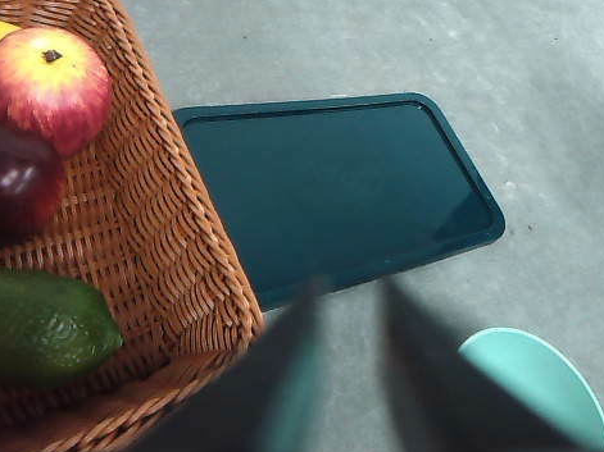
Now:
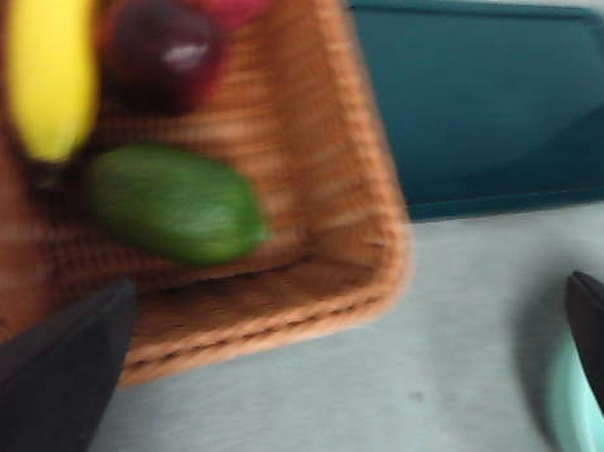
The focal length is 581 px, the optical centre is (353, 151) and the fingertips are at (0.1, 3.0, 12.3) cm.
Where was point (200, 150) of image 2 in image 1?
[47, 275]
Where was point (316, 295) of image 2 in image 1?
[172, 387]
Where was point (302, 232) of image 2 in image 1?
[160, 335]
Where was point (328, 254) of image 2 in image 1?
[188, 349]
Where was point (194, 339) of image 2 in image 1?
out of view
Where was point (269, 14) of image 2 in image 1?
[110, 135]
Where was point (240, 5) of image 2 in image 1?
[75, 127]
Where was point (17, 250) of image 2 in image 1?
out of view
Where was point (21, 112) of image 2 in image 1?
out of view
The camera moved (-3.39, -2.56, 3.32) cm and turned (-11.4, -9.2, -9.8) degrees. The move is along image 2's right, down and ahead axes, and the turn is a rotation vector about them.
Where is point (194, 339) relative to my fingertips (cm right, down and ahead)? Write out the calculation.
Same point in image 1: out of view, so can't triangulate
Estimated depth ≈ 23.8 cm
Right of the camera = (x − centre x) × depth ÷ focal length = (194 − 353) × 23.8 ÷ 581 = -6.5 cm
Down from the camera = (y − centre y) × depth ÷ focal length = (339 − 151) × 23.8 ÷ 581 = 7.7 cm
From the fingertips = (right, down, depth) − fingertips = (-6.5, 7.7, 23.8) − (0.1, 3.0, 12.3) = (-6.6, 4.7, 11.5) cm
Between the fingers? no
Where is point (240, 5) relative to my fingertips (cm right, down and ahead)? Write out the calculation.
Same point in image 1: (75, 127)
Lens distortion: small
Corrected for the turn = (75, 127) rotated by (11.4, 9.2, 9.8) degrees = (192, -25)
Disparity in x = 192 − 240 = -48 px
Pixels from centre = 192 − 353 = -161 px
Depth = (focal length × move right − pixels from centre × move ahead) ÷ disparity = (581 × (-3.39) − (-161) × 3.32) ÷ (-48) = (-1969.59 − (-534.52)) ÷ (-48) = -1435.07 ÷ (-48) = 29.9 cm
Right of the camera = (x − centre x) × depth ÷ focal length = (240 − 353) × 29.9 ÷ 581 = -5.8 cm
Down from the camera = (y − centre y) × depth ÷ focal length = (5 − 151) × 29.9 ÷ 581 = -7.5 cm
From the fingertips = (right, down, depth) − fingertips = (-5.8, -7.5, 29.9) − (0.1, 3.0, 12.3) = (-5.9, -10.5, 17.6) cm
Between the fingers? no
